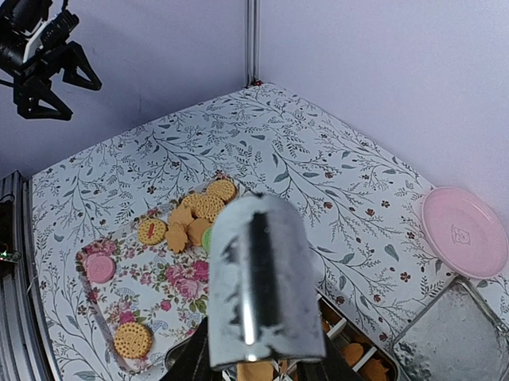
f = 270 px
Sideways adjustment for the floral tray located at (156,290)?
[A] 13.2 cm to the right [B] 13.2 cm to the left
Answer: B
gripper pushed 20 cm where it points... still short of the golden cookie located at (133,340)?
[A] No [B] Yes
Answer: A
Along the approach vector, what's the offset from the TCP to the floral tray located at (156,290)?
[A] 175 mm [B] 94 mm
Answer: A
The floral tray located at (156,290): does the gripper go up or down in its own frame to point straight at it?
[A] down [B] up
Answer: A
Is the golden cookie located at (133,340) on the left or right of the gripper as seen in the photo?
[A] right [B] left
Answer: B
